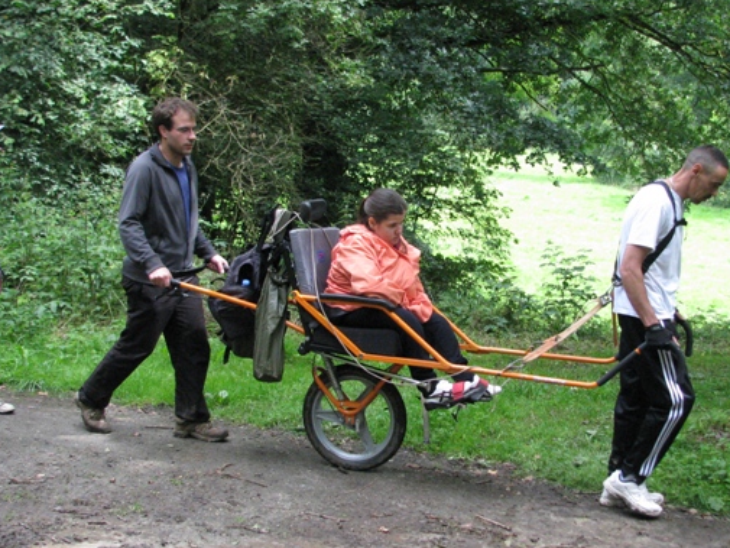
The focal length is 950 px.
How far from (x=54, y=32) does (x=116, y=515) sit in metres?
7.59

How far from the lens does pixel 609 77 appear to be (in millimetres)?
14491

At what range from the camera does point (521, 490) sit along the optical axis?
219 inches

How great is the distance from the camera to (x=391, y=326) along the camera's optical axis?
5498 mm

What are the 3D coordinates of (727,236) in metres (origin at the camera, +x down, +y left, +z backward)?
(-1.17, -11.27, -29.50)

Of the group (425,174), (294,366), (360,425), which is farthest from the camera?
(425,174)

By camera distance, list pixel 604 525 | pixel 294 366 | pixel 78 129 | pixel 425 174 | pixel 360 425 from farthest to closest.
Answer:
pixel 425 174 > pixel 78 129 > pixel 294 366 > pixel 360 425 > pixel 604 525

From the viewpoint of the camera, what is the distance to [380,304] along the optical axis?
17.6 ft

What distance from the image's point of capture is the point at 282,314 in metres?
5.65

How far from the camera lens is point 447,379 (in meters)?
5.40

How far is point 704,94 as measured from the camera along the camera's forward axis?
45.3 feet

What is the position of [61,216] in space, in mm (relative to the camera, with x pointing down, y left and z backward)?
(-647, 3398, -10734)

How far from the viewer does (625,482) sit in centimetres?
515

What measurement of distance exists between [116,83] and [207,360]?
238 inches

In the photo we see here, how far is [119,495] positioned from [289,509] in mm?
948

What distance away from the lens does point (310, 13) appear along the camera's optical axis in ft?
37.4

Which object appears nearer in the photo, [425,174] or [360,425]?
[360,425]

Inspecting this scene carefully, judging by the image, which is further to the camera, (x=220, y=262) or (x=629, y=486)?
(x=220, y=262)

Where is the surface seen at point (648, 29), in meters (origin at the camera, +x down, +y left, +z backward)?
(-3.53, -4.10, -13.76)

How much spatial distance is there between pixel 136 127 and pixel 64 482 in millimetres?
6400

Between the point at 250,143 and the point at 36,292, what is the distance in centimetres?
321

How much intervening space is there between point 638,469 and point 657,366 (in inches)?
22.8
